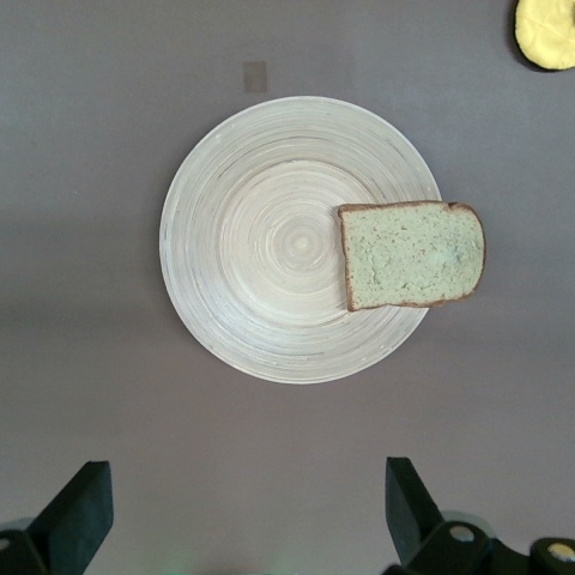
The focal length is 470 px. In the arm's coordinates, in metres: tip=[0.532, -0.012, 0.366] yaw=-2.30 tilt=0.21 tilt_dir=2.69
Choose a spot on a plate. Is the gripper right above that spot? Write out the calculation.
Plate: pixel (250, 254)
Going straight down, the gripper lands at: (250, 255)
Gap right in the image ≈ 0.000 m
Gap up in the image ≈ 0.000 m
Image right, in the arm's axes = (cos(yaw), sin(yaw)) = (cos(-2.30), sin(-2.30)) = (-0.666, -0.746)
Image up, in the arm's axes = (-sin(yaw), cos(yaw)) = (0.746, -0.666)
Move = gap right × image right + gap up × image up = 0.000 × (-0.666, -0.746) + 0.000 × (0.746, -0.666) = (0.000, 0.000) m
New position = tip + move = (0.532, -0.012) + (0.000, 0.000) = (0.532, -0.012) m
Distance to move = √(0.000² + 0.000²) = 0.000 m
Lined up (within 0.02 m)? 0.000 < 0.02, so yes
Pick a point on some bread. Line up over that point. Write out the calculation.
Bread: pixel (413, 254)
Going straight down, the gripper lands at: (250, 255)
Gap right in the image ≈ 0.169 m
Gap up in the image ≈ 0.003 m
Image right, in the arm's axes = (cos(yaw), sin(yaw)) = (cos(-2.30), sin(-2.30)) = (-0.666, -0.746)
Image up, in the arm's axes = (-sin(yaw), cos(yaw)) = (0.746, -0.666)
Move = gap right × image right + gap up × image up = 0.169 × (-0.666, -0.746) + 0.003 × (0.746, -0.666) = (-0.110, -0.128) m
New position = tip + move = (0.532, -0.012) + (-0.110, -0.128) = (0.422, -0.140) m
Distance to move = √((-0.110)² + (-0.128)²) = 0.169 m
Already lined up (within 0.02 m)? 0.169 ≥ 0.02, so no
